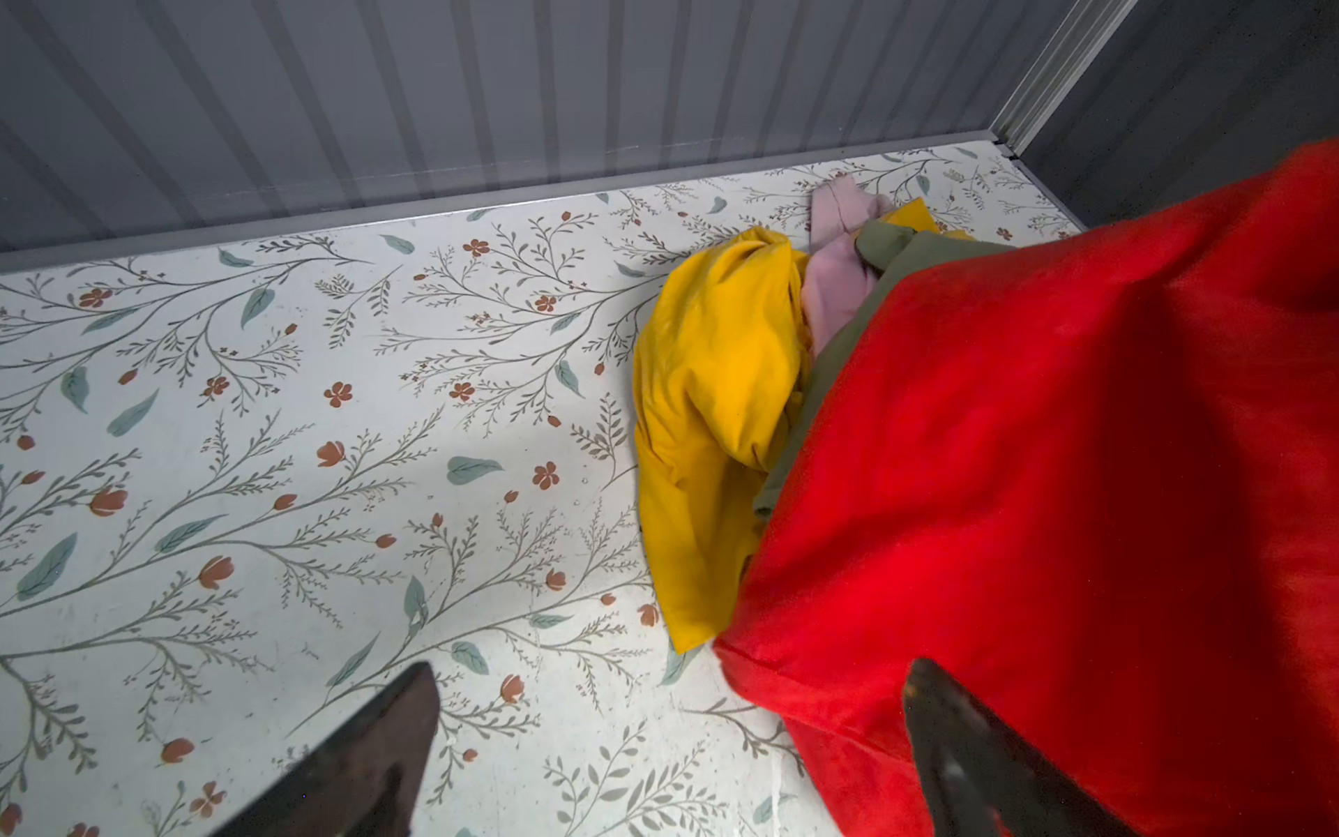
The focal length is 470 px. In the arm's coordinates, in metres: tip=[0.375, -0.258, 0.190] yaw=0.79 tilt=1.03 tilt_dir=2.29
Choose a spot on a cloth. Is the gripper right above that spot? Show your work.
Cloth: at (722, 344)
Going straight down, the gripper lands at: (622, 717)
Gap right in the picture ~ 0.040 m
Gap up in the picture ~ 0.154 m
Picture right, in the arm's axes = (cos(yaw), sin(yaw)) = (cos(0.79), sin(0.79)) = (0.704, 0.710)
Picture up, in the arm's axes = (-sin(yaw), cos(yaw)) = (-0.710, 0.704)
Move = gap right * picture right + gap up * picture up = 0.040 * (0.704, 0.710) + 0.154 * (-0.710, 0.704) = (-0.081, 0.137) m
New position = tip + move = (0.375, -0.258) + (-0.081, 0.137) = (0.294, -0.121) m
Length of the move = sqrt((-0.081)**2 + 0.137**2) = 0.159 m
Lined up (within 0.02 m)? 0.159 >= 0.02, so no
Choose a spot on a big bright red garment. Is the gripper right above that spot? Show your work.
Big bright red garment: at (1057, 513)
Going straight down, the gripper lands at: (622, 717)
Gap right in the picture ~ 0.142 m
Gap up in the picture ~ 0.053 m
Picture right, in the arm's axes = (cos(yaw), sin(yaw)) = (cos(0.79), sin(0.79)) = (0.704, 0.710)
Picture up, in the arm's axes = (-sin(yaw), cos(yaw)) = (-0.710, 0.704)
Move = gap right * picture right + gap up * picture up = 0.142 * (0.704, 0.710) + 0.053 * (-0.710, 0.704) = (0.062, 0.138) m
New position = tip + move = (0.375, -0.258) + (0.062, 0.138) = (0.437, -0.120) m
Length of the move = sqrt(0.062**2 + 0.138**2) = 0.151 m
Lined up (within 0.02 m)? 0.151 >= 0.02, so no
